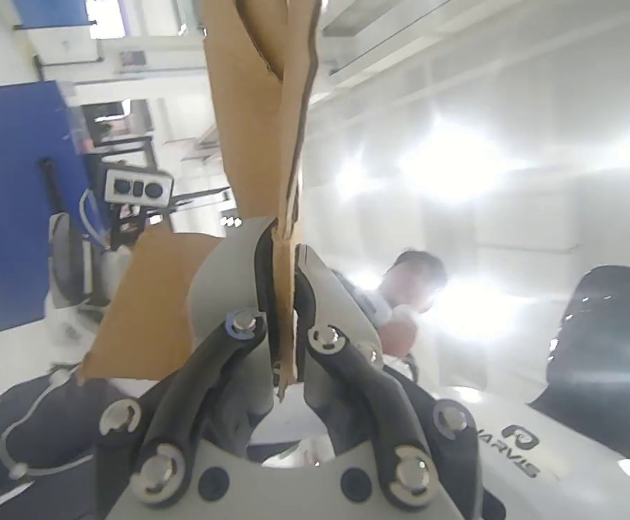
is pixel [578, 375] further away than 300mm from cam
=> Yep.
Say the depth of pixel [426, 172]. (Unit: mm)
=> About 5117mm.
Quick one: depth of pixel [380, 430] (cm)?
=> About 6.9cm.
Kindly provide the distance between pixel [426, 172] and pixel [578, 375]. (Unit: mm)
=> About 5033mm.
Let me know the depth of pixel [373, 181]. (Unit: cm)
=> About 584.8cm.
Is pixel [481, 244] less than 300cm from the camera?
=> Nope.
